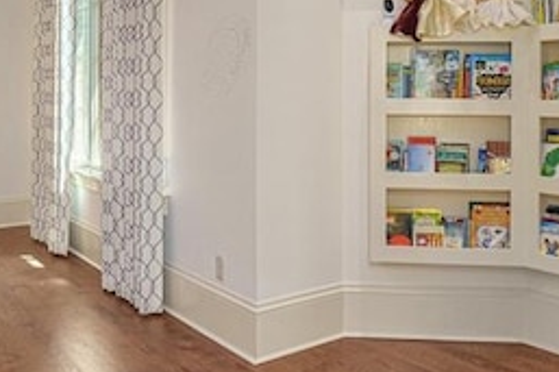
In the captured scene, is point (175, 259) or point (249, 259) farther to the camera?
point (175, 259)

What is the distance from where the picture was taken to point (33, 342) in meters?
3.37

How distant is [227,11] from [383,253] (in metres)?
1.45

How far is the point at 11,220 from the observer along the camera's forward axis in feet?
20.4

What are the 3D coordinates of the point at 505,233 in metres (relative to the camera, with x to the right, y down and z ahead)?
(1.13, 0.23, 2.93)

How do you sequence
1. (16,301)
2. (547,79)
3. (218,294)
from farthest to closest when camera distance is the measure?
(16,301) → (218,294) → (547,79)

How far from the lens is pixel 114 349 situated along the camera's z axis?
3235 mm

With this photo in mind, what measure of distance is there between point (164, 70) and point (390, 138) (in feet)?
4.69

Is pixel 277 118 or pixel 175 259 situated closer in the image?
pixel 277 118

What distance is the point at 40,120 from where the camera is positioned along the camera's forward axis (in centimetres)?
544

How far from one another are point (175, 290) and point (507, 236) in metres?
1.86

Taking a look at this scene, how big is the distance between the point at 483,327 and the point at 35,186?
4051mm

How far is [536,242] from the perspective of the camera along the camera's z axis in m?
2.84

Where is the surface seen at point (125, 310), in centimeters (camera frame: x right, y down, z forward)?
(-87, 69, 380)

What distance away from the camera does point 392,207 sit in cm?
316

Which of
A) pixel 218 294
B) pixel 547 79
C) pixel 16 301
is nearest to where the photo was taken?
pixel 547 79

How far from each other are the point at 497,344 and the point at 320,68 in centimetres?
163

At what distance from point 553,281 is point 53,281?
3224 millimetres

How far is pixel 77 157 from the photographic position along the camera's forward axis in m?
5.16

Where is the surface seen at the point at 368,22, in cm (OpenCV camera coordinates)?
(47, -85, 303)

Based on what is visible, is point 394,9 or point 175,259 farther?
point 175,259

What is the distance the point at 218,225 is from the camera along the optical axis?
10.6 feet

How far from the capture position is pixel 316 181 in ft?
10.1
